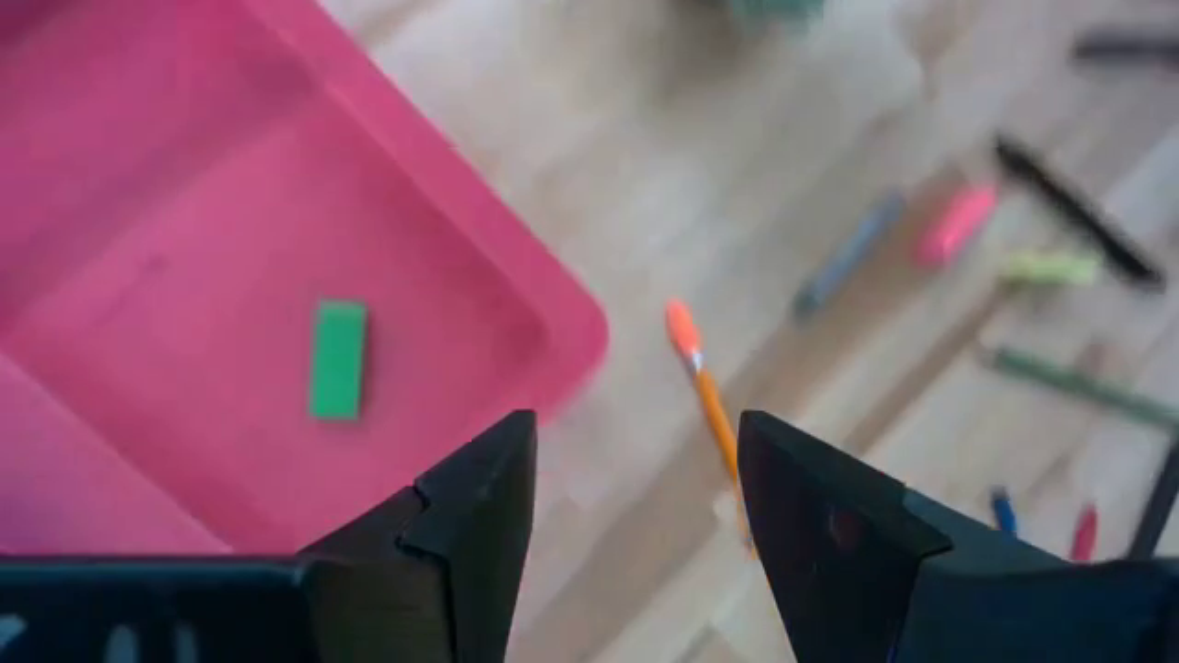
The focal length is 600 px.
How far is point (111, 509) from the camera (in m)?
0.24
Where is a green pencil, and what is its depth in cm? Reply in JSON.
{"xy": [1014, 361], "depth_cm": 34.2}
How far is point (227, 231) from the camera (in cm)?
25.3
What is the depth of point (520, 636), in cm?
28.3
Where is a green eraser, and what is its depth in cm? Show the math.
Location: (338, 356)
Opposite edges: (334, 416), (342, 300)
Span in the image = √((342 - 334)² + (416 - 300)²) = 116 px
True span ≈ 5.0 cm
Distance = focal length · true span / span in the image = 600 · 5.0 / 116 = 25.9 cm
